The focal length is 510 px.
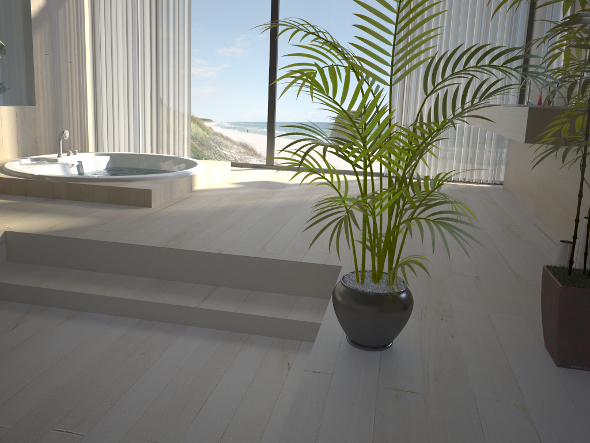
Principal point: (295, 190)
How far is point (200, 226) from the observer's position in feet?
9.92

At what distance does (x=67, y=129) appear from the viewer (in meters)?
5.37

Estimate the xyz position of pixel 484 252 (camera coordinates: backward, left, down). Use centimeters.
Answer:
(-274, -102, 33)

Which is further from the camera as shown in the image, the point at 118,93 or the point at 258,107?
the point at 258,107

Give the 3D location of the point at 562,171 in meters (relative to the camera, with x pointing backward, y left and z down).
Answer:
(-3.17, -1.66, -0.12)

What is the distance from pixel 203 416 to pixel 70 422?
0.41m

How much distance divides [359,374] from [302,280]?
39.5 inches

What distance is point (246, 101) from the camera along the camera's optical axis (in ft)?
50.2

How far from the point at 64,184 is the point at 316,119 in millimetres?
12365

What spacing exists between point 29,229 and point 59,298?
0.58m

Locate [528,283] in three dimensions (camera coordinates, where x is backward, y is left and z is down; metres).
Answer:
(-2.28, -1.04, 0.41)

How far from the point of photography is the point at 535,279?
7.67 feet

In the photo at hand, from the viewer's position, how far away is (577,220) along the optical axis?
1.51 m

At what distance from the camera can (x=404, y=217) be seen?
3.47 meters

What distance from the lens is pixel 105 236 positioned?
2.73 meters

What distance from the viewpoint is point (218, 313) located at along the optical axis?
89.5 inches

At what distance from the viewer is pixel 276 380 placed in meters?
1.90

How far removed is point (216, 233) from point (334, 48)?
5.05 feet

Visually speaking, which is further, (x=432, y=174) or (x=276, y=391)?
(x=432, y=174)

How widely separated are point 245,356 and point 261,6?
1418 centimetres

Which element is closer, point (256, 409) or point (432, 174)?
point (256, 409)

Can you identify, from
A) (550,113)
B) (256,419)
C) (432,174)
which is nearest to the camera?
(256,419)

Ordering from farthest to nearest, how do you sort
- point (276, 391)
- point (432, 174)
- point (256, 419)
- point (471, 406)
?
point (432, 174) > point (276, 391) > point (256, 419) > point (471, 406)
